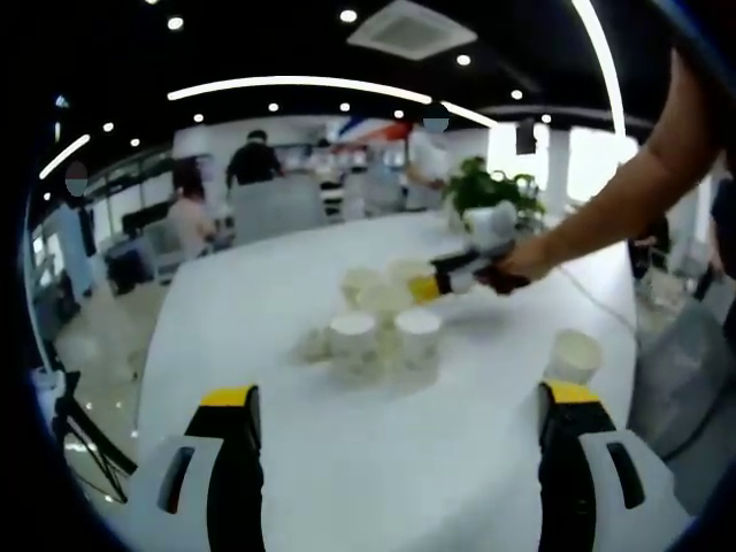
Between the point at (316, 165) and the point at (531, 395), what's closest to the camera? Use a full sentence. Comparing the point at (316, 165) and the point at (531, 395), the smaller distance from the camera belongs to the point at (531, 395).
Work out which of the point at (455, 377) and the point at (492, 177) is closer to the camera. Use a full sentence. Weighing the point at (455, 377) against the point at (492, 177) for camera distance, the nearer is the point at (455, 377).
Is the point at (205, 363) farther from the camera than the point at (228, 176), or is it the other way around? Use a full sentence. Between the point at (205, 363) and the point at (228, 176), the greater distance from the camera belongs to the point at (228, 176).
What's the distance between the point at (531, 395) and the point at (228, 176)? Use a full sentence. The straight-line distance between the point at (531, 395) and the point at (228, 176) is 2599mm.
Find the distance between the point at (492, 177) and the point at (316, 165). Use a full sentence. From the point at (492, 177) to the point at (316, 165) it is 4509mm.
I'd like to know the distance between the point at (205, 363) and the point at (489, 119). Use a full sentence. Measured in 3D, the distance from the point at (205, 363) to the point at (489, 119) is 6454mm.
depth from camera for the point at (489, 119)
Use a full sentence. In camera coordinates, the point at (489, 119) has a depth of 4562mm.
